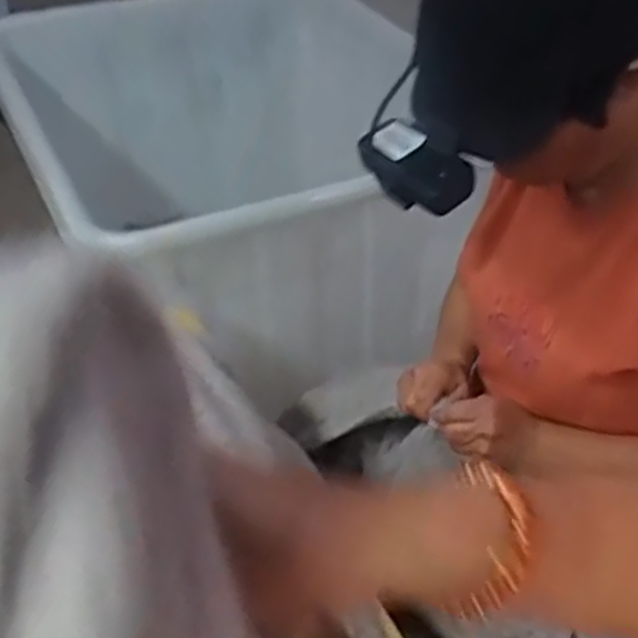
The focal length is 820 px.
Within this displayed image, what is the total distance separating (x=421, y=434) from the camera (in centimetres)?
91.2

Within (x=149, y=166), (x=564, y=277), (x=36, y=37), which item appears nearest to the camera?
(x=564, y=277)

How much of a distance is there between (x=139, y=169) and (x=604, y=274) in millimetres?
1226

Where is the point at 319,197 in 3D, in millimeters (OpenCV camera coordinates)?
(2, -168, 1169)

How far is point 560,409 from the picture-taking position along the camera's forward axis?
791 millimetres

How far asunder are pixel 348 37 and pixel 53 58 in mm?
570

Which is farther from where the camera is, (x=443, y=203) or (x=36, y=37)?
(x=36, y=37)

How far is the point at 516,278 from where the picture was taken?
93.3 cm

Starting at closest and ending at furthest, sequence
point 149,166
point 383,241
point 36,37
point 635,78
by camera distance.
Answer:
point 635,78, point 383,241, point 36,37, point 149,166

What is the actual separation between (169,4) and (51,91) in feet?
0.943

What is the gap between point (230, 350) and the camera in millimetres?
1273

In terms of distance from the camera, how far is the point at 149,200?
6.045ft

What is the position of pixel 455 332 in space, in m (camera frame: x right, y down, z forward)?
(0.160, 0.016, 0.952)

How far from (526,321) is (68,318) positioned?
70.1cm

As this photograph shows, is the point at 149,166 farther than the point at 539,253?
Yes

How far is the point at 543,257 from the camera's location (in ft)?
2.883

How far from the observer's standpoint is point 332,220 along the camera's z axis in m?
1.192

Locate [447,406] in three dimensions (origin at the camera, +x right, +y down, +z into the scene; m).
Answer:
(0.131, 0.088, 0.822)

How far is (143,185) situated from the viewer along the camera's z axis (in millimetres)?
1823

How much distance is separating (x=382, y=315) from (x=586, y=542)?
995 millimetres

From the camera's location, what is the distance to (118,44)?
1.641 metres

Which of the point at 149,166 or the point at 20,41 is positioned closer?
the point at 20,41

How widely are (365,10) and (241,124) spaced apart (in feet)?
1.232
